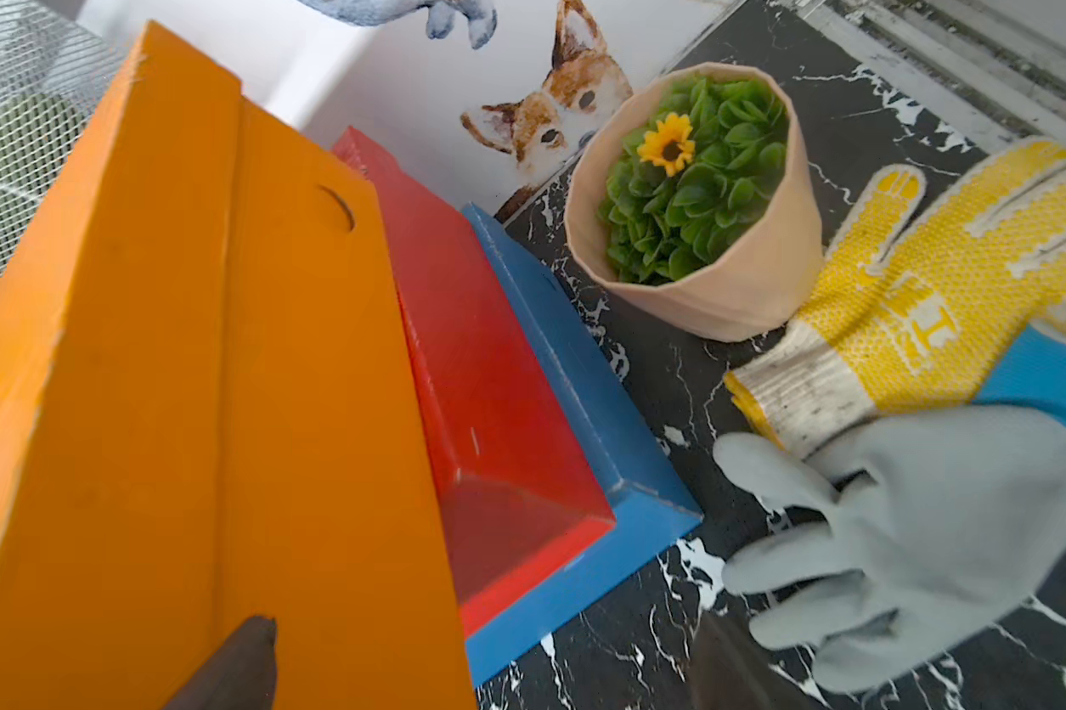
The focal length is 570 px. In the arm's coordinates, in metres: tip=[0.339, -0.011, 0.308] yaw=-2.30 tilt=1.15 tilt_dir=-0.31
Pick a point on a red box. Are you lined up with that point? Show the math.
Red box: pixel (518, 490)
Going straight down, the gripper lands at: (880, 667)
Gap right in the image ≈ -0.068 m
Gap up in the image ≈ 0.053 m
Image right, in the arm's axes = (cos(yaw), sin(yaw)) = (cos(-2.30), sin(-2.30)) = (-0.666, -0.746)
Image up, in the arm's axes = (-sin(yaw), cos(yaw)) = (0.746, -0.666)
Move = gap right × image right + gap up × image up = -0.068 × (-0.666, -0.746) + 0.053 × (0.746, -0.666) = (0.085, 0.015) m
New position = tip + move = (0.339, -0.011) + (0.085, 0.015) = (0.424, 0.004) m
Distance to move = √(0.085² + 0.015²) = 0.086 m
Lined up (within 0.02 m)? 0.086 ≥ 0.02, so no
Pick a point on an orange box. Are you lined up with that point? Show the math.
Orange box: pixel (161, 472)
Going straight down, the gripper lands at: (880, 667)
Gap right in the image ≈ -0.062 m
Gap up in the image ≈ 0.030 m
Image right, in the arm's axes = (cos(yaw), sin(yaw)) = (cos(-2.30), sin(-2.30)) = (-0.666, -0.746)
Image up, in the arm's axes = (-sin(yaw), cos(yaw)) = (0.746, -0.666)
Move = gap right × image right + gap up × image up = -0.062 × (-0.666, -0.746) + 0.030 × (0.746, -0.666) = (0.064, 0.026) m
New position = tip + move = (0.339, -0.011) + (0.064, 0.026) = (0.403, 0.015) m
Distance to move = √(0.064² + 0.026²) = 0.069 m
Lined up (within 0.02 m)? 0.069 ≥ 0.02, so no
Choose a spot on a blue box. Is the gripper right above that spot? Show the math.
Blue box: pixel (648, 497)
Going straight down, the gripper lands at: (880, 667)
Gap right in the image ≈ -0.073 m
Gap up in the image ≈ 0.073 m
Image right, in the arm's axes = (cos(yaw), sin(yaw)) = (cos(-2.30), sin(-2.30)) = (-0.666, -0.746)
Image up, in the arm's axes = (-sin(yaw), cos(yaw)) = (0.746, -0.666)
Move = gap right × image right + gap up × image up = -0.073 × (-0.666, -0.746) + 0.073 × (0.746, -0.666) = (0.103, 0.006) m
New position = tip + move = (0.339, -0.011) + (0.103, 0.006) = (0.442, -0.005) m
Distance to move = √(0.103² + 0.006²) = 0.103 m
Lined up (within 0.02 m)? 0.103 ≥ 0.02, so no
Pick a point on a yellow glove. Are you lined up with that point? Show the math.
Yellow glove: pixel (1022, 245)
Going straight down, the gripper lands at: (880, 667)
Gap right in the image ≈ 0.116 m
Gap up in the image ≈ 0.176 m
Image right, in the arm's axes = (cos(yaw), sin(yaw)) = (cos(-2.30), sin(-2.30)) = (-0.666, -0.746)
Image up, in the arm's axes = (-sin(yaw), cos(yaw)) = (0.746, -0.666)
Move = gap right × image right + gap up × image up = 0.116 × (-0.666, -0.746) + 0.176 × (0.746, -0.666) = (0.054, -0.204) m
New position = tip + move = (0.339, -0.011) + (0.054, -0.204) = (0.393, -0.215) m
Distance to move = √(0.054² + (-0.204)²) = 0.211 m
Lined up (within 0.02 m)? 0.211 ≥ 0.02, so no
